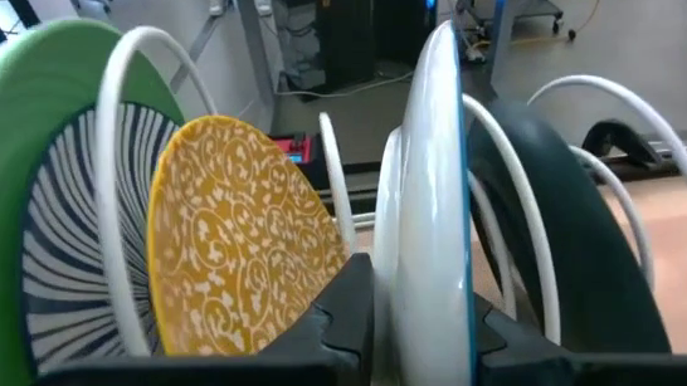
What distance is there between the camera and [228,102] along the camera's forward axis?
233.5 cm

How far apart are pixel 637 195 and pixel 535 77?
2175 mm

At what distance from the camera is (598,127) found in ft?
1.422

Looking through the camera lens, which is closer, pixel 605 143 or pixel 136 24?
pixel 605 143

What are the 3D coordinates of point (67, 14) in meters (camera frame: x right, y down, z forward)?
(-0.947, -0.613, 1.418)

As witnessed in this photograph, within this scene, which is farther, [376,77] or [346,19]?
[376,77]

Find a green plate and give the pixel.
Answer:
(10, 159)

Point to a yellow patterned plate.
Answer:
(243, 247)

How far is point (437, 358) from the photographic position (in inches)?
2.44

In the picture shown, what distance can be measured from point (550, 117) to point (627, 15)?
1.525 meters

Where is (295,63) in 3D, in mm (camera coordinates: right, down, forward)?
(-268, -721, 2287)

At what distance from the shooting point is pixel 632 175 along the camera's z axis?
0.399 meters

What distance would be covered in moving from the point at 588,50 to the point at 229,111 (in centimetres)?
219.4

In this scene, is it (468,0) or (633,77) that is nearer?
(633,77)

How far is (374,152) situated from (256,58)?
0.741 meters

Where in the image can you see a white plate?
[432, 196]

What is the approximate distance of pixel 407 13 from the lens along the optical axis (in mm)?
2262

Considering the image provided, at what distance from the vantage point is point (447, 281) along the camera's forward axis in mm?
64

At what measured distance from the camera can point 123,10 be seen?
12.101ft

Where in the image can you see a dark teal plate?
(576, 247)

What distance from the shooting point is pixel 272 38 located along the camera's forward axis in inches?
91.03
